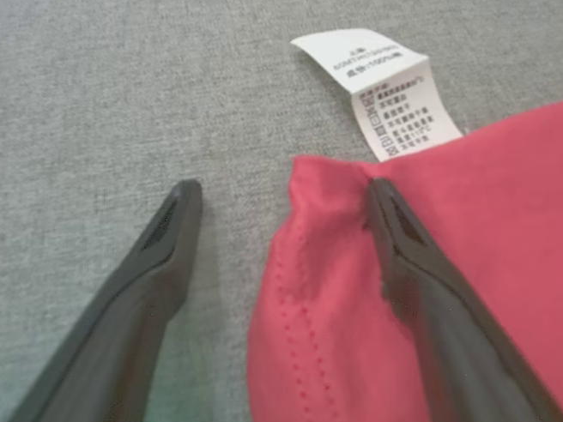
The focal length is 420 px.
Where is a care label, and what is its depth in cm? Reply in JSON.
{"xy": [382, 72], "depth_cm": 11.4}
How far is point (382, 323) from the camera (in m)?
0.090
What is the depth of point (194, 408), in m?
0.083
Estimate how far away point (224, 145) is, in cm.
11.4
